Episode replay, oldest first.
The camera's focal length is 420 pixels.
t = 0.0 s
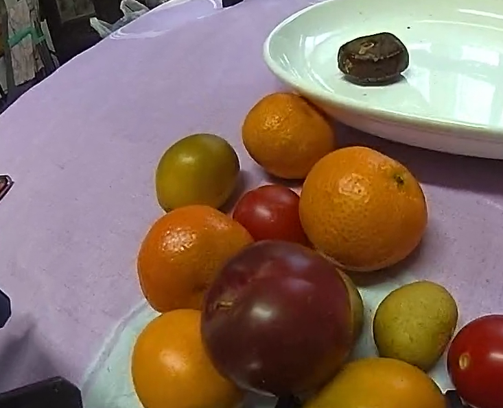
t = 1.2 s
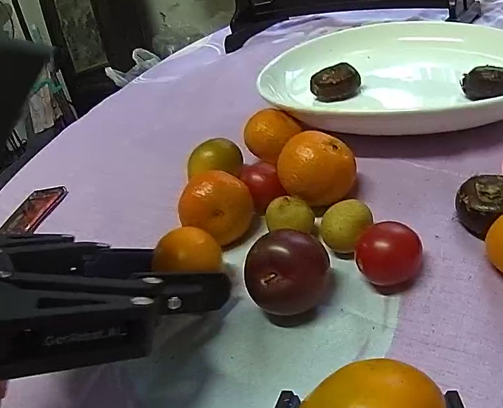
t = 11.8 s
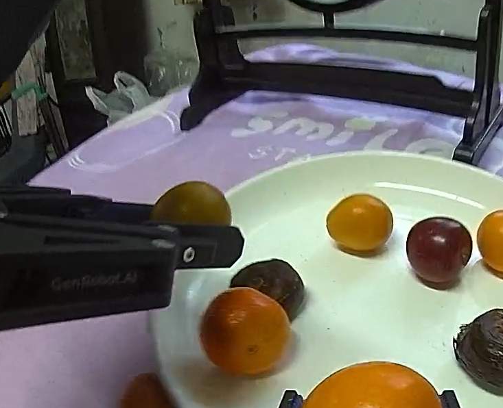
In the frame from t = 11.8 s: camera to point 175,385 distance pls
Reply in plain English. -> 177 mm, roughly.
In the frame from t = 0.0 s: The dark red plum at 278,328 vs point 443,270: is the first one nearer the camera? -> yes
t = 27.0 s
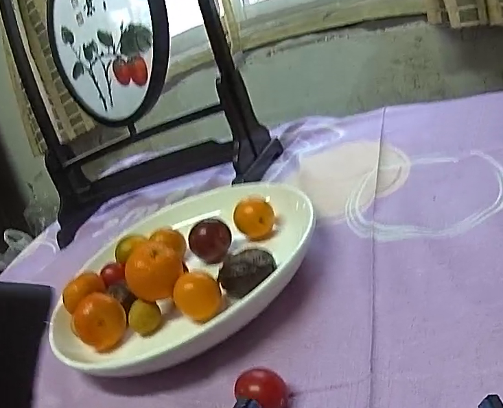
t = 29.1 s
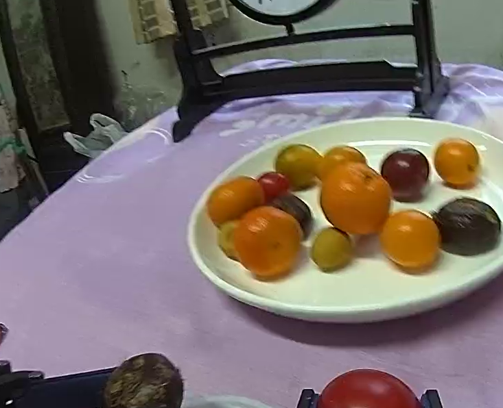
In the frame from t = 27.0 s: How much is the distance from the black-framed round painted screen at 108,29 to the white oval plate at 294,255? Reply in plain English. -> It comes to 432 mm.
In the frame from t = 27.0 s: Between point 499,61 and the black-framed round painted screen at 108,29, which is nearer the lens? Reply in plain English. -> Going with the black-framed round painted screen at 108,29.
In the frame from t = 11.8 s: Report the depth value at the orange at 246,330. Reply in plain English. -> I'd say 184 mm.
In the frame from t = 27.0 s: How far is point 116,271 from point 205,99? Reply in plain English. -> About 923 mm, straight-line.
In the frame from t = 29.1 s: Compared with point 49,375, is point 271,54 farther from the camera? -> yes
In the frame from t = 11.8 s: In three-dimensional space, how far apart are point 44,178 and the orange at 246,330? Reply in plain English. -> Looks like 415 mm.
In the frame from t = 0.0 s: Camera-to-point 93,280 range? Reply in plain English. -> 192 mm from the camera.
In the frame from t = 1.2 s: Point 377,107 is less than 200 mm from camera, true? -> no
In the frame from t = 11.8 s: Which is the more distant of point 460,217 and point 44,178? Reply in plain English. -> It would be point 44,178.
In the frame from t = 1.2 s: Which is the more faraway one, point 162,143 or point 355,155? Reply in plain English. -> Point 162,143 is the farther one.
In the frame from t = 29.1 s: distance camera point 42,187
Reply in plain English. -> Around 1888 mm.
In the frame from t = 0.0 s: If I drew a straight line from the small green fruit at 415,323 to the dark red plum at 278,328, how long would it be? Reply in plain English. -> About 47 mm apart.
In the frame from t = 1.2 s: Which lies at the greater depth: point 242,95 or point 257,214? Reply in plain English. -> Point 242,95 is farther.
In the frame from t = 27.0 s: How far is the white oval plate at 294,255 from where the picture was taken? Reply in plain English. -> The white oval plate at 294,255 sits about 279 mm away.
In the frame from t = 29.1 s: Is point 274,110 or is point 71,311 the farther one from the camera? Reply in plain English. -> Point 274,110 is the farther one.
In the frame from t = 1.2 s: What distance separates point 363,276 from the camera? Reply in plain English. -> It's 183 mm away.
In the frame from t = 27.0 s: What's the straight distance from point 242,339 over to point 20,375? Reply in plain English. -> Approximately 193 mm.
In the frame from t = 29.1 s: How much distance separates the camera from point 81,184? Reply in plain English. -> Roughly 556 mm from the viewpoint.
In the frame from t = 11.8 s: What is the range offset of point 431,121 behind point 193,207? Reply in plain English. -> Close to 213 mm.
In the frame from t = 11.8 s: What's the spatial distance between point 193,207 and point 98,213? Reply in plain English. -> roughly 44 mm
